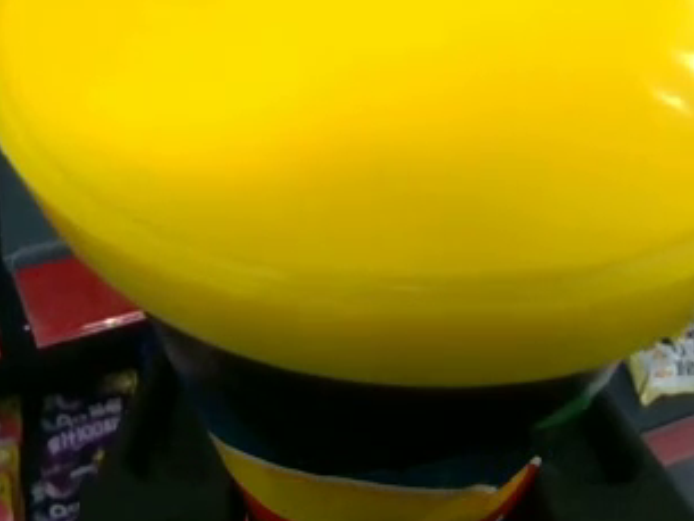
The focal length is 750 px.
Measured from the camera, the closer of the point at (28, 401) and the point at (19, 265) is the point at (19, 265).
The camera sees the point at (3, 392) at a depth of 75.6 cm.
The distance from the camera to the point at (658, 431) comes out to 77.8 cm.
